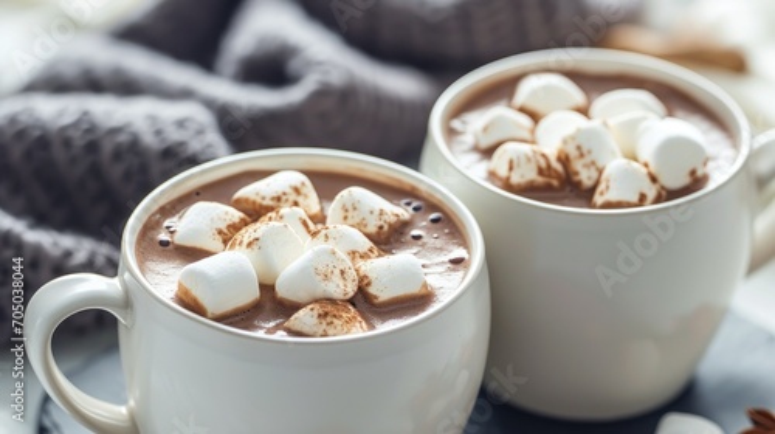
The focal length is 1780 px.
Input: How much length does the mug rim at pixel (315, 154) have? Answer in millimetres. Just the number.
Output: 90
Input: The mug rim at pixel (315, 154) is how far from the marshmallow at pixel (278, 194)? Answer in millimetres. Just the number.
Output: 25
